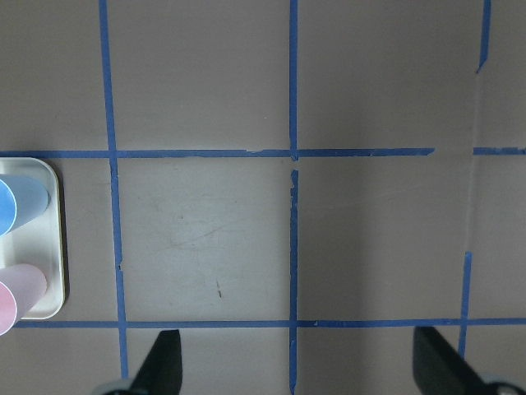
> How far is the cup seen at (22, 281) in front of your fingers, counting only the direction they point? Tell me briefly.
30.4 cm or so.
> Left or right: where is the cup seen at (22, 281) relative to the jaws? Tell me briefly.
Confirmed: left.
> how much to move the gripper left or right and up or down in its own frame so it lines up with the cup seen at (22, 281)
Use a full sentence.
The gripper should go 31.7 cm to the left and 8.1 cm down.
